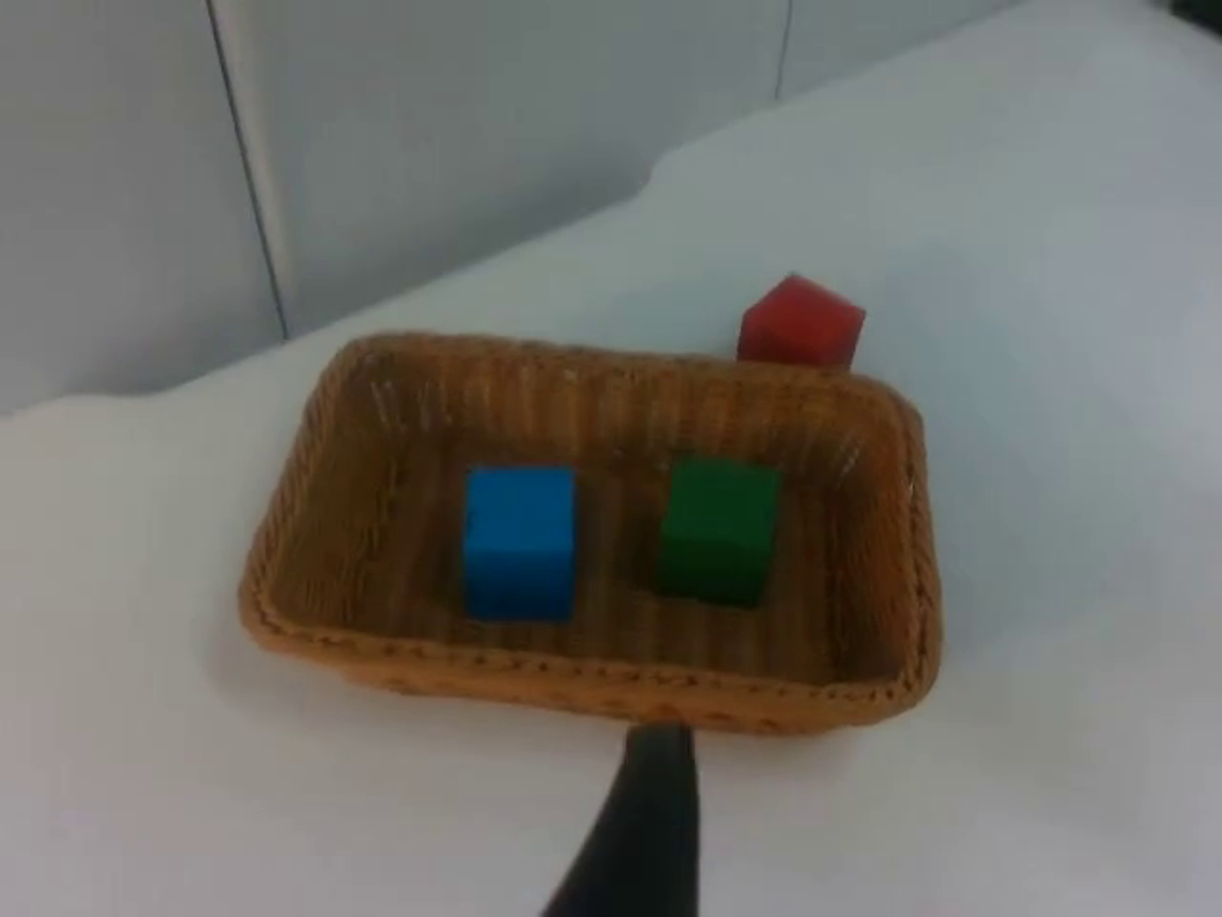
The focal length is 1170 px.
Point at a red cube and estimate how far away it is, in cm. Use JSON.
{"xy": [799, 323], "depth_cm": 63.3}
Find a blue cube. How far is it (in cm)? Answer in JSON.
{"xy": [520, 507], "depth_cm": 52.3}
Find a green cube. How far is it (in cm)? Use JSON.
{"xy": [715, 558], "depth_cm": 52.7}
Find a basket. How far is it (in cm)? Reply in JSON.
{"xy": [354, 564], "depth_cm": 55.7}
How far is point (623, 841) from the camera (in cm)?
8.9
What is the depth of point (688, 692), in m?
0.462
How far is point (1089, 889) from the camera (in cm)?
48.7
